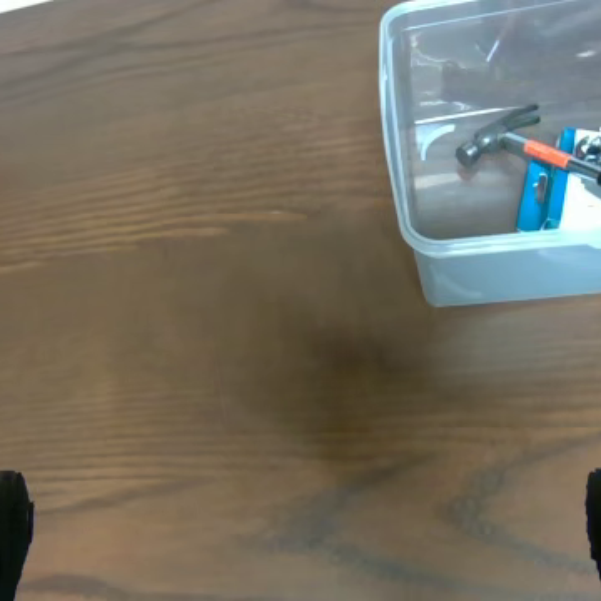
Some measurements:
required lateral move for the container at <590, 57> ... right
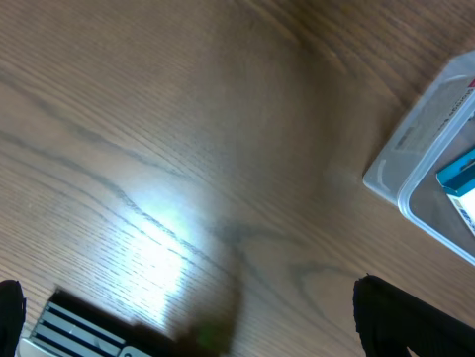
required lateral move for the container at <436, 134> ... right
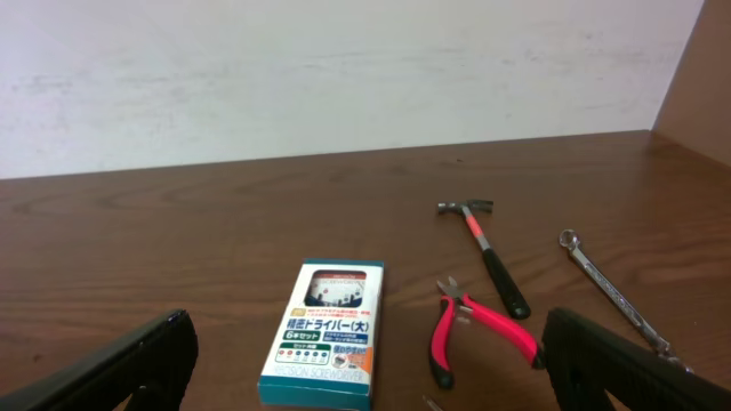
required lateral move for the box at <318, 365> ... left
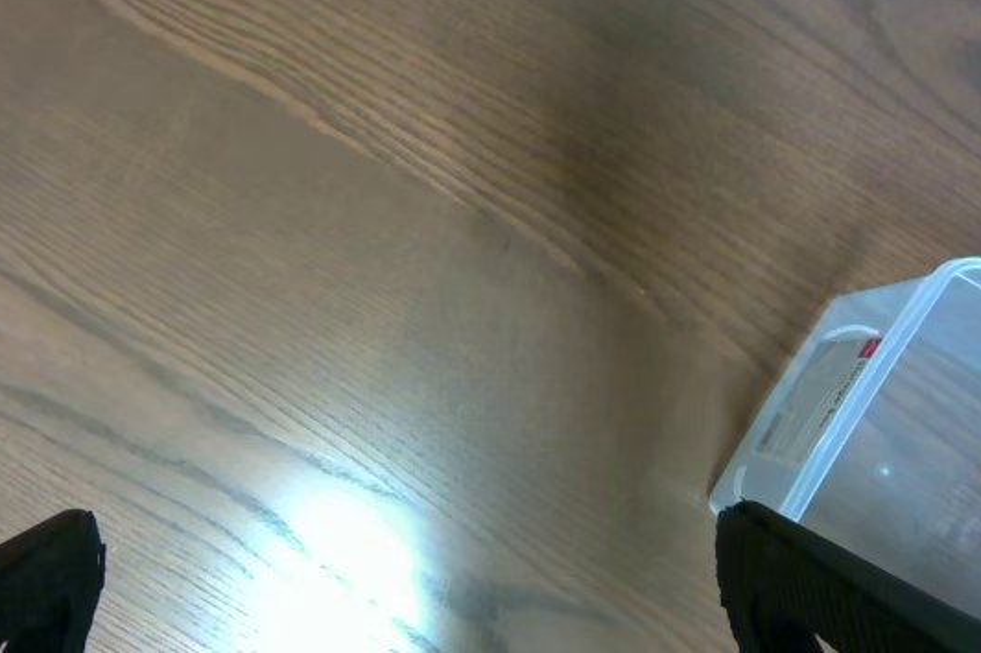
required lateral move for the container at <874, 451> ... right
